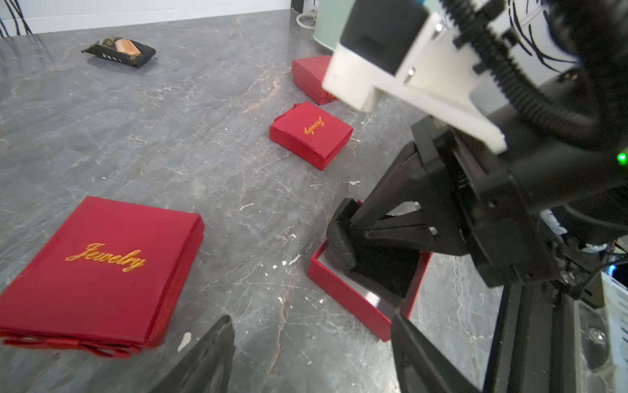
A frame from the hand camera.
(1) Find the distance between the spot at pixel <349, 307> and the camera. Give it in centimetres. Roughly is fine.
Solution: 18 centimetres
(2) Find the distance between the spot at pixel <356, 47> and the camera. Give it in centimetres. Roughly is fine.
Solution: 10 centimetres
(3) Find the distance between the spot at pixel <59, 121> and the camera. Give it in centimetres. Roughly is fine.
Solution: 25 centimetres
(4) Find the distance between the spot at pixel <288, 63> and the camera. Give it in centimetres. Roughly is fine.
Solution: 44 centimetres
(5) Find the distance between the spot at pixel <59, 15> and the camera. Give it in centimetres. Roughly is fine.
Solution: 38 centimetres
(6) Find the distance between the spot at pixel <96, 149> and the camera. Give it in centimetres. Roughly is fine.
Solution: 24 centimetres
